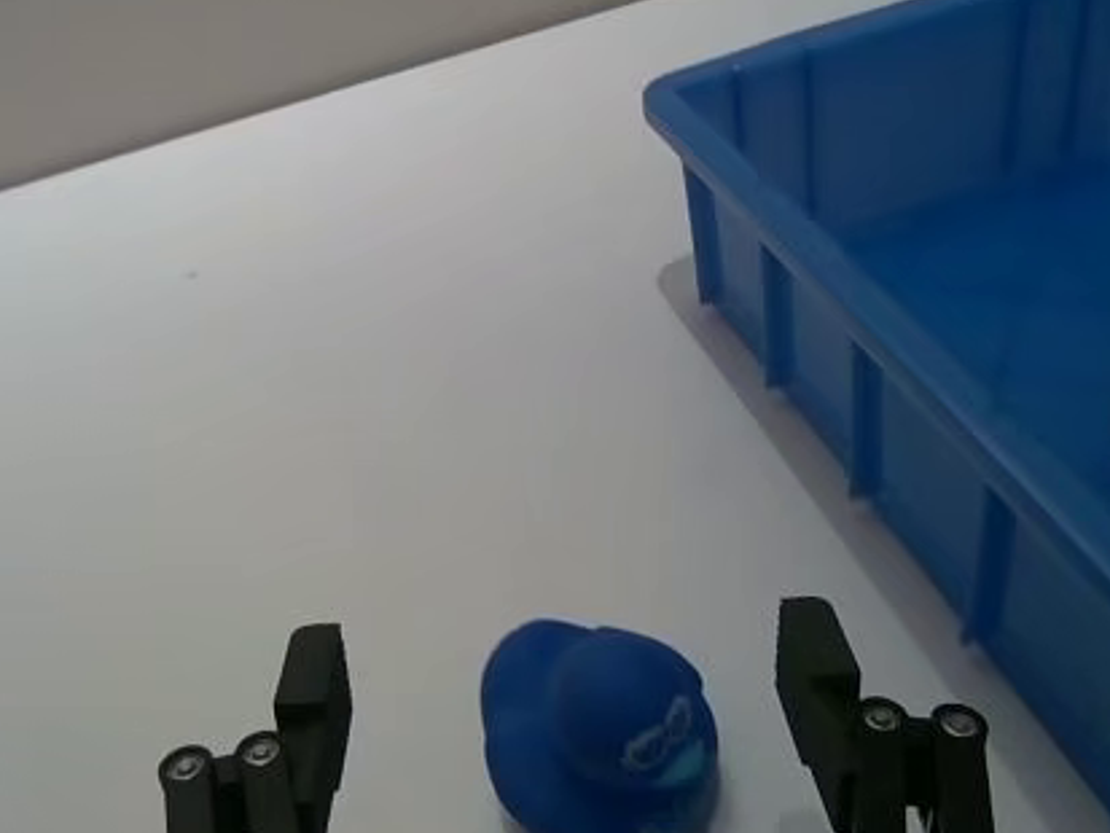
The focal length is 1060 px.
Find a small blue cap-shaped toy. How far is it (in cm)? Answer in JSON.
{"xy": [600, 740], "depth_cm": 18.0}
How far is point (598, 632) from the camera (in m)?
0.197
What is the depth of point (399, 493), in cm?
28.5
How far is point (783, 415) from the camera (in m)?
0.286
